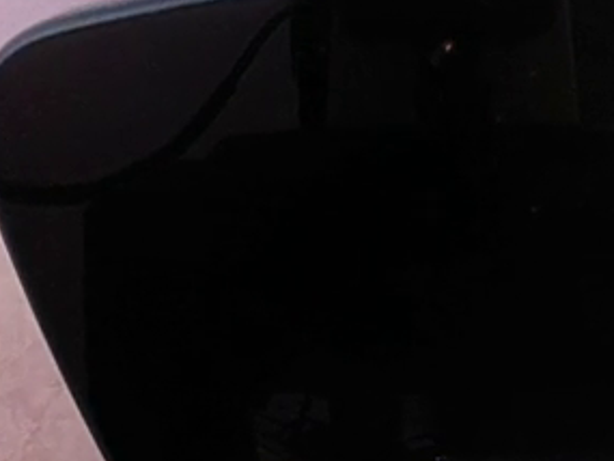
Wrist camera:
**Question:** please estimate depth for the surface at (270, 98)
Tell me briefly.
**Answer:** I'd estimate 61 millimetres.

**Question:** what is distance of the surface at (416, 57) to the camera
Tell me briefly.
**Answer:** Its depth is about 57 millimetres.

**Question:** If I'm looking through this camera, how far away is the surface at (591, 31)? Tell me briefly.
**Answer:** Around 53 millimetres.

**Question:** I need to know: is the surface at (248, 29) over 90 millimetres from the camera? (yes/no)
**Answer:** no

